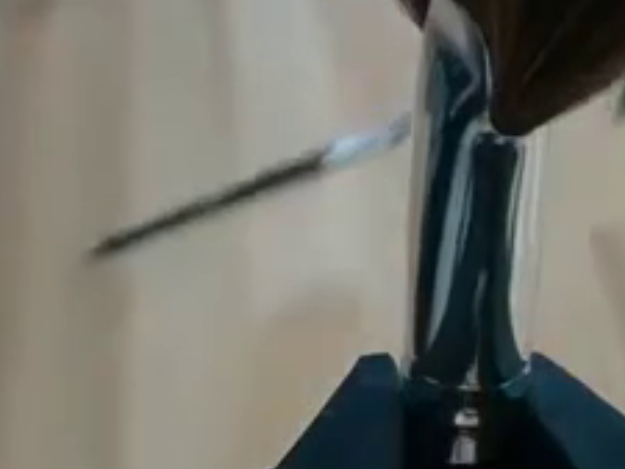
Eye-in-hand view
- How far is the spot at pixel (168, 201) from where the picture was taken? No need to be exact.
- 15 in
- Quick one: the spot at pixel (345, 367) or the spot at pixel (498, 342), which is farther out from the camera?
- The spot at pixel (345, 367)
- I'd like the distance from the camera to the spot at pixel (498, 59). No need to be exact.
- 3 in
